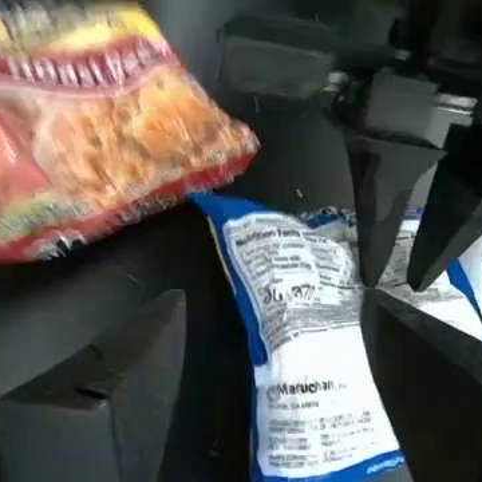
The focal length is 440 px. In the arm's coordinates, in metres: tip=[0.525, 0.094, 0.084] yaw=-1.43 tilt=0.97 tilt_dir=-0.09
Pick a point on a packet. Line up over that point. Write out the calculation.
Packet: pixel (323, 439)
Where the gripper would land: (209, 382)
Error right in the image ~ 0.030 m
Error up in the image ~ -0.022 m
Image right, in the arm's axes = (cos(yaw), sin(yaw)) = (cos(-1.43), sin(-1.43)) = (0.140, -0.990)
Image up, in the arm's axes = (-sin(yaw), cos(yaw)) = (0.990, 0.140)
Move = error right * image right + error up * image up = 0.030 * (0.140, -0.990) + (-0.022) * (0.990, 0.140) = (-0.018, -0.033) m
Goal = tip + move = (0.525, 0.094) + (-0.018, -0.033) = (0.507, 0.061) m
Distance to move = sqrt((-0.018)**2 + (-0.033)**2) = 0.038 m
Already lined up (within 0.02 m)? 0.038 >= 0.02, so no
